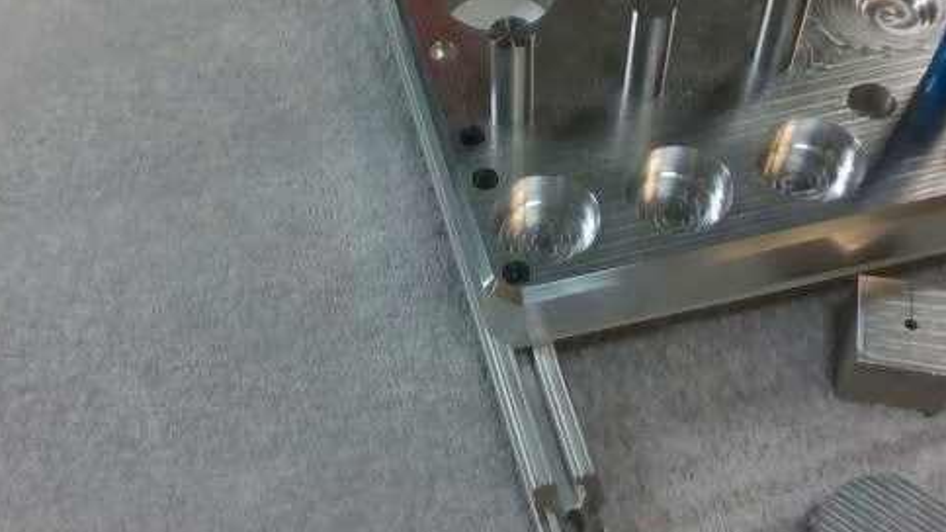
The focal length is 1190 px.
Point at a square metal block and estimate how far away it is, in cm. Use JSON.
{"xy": [905, 356], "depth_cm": 43.7}
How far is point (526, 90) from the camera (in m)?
0.455
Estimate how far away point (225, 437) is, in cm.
46.6
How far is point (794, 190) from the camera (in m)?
0.448
